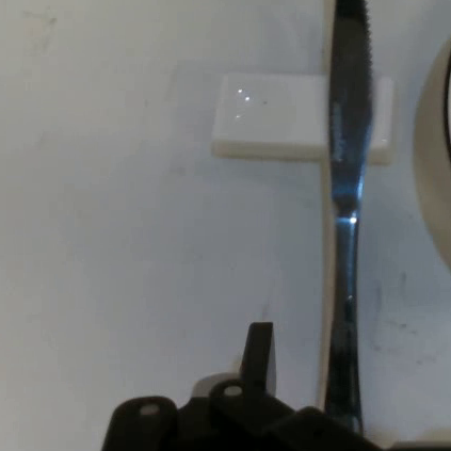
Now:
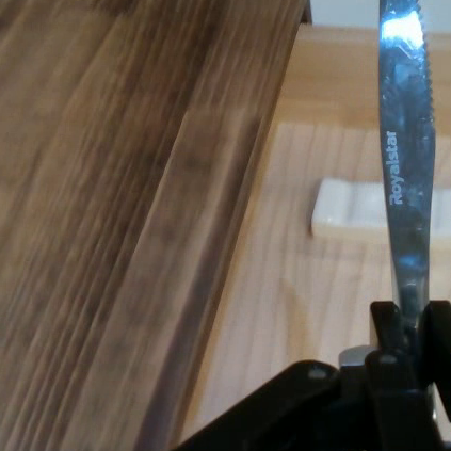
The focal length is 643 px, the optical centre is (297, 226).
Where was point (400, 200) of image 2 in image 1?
moved
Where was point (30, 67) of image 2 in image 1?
out of view
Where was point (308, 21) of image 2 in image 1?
out of view
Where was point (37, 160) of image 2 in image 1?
out of view
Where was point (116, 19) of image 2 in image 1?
out of view
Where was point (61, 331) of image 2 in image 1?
out of view
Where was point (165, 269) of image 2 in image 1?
out of view
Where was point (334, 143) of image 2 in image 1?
out of view
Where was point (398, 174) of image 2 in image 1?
moved
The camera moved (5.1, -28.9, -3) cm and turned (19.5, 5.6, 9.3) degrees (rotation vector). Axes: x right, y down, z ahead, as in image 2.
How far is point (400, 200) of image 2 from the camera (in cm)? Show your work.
Same point in image 1: it moved, so can't triangulate
Depth by eye ≈ 17.2 cm
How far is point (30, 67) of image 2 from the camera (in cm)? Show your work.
Same point in image 1: out of view, so can't triangulate
Depth by eye ≈ 43.2 cm
